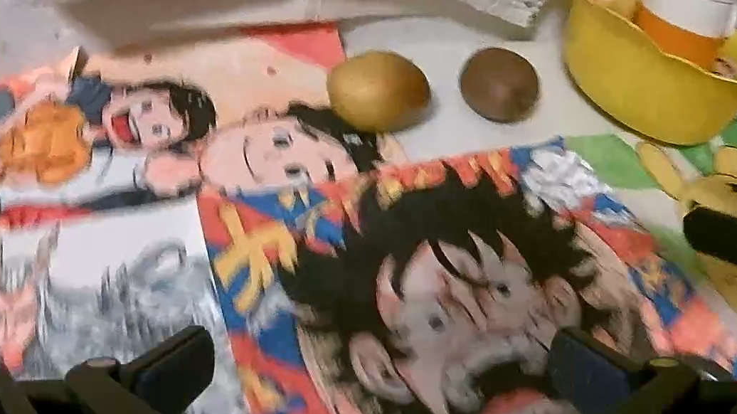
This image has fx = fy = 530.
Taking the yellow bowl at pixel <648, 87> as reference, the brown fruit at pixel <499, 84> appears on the left side in the photo.
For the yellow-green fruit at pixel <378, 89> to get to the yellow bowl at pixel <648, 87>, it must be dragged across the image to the right.
